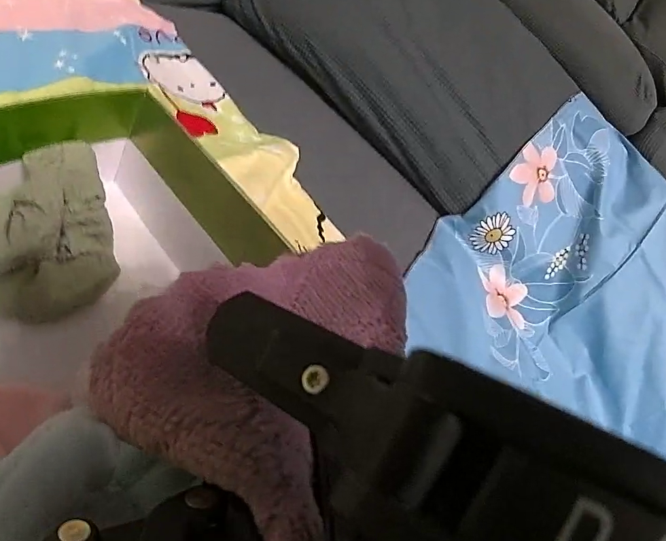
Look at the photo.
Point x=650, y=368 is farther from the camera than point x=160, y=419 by 407 mm.
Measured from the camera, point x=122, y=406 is 90 mm away.
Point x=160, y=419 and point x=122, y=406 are 13 mm apart.
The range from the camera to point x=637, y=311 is 505 mm.
